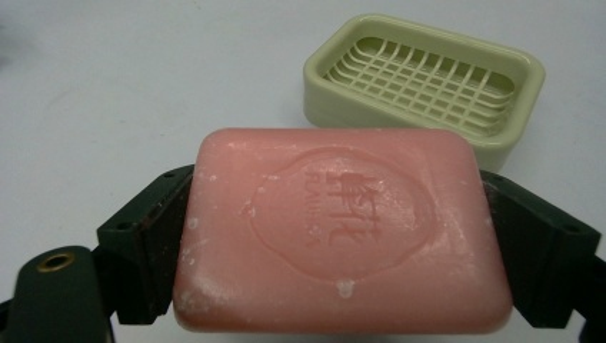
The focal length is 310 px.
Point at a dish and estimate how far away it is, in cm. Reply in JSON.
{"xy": [429, 79], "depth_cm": 19.7}
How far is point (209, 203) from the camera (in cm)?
7.5
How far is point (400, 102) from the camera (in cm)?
19.0
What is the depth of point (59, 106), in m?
0.238
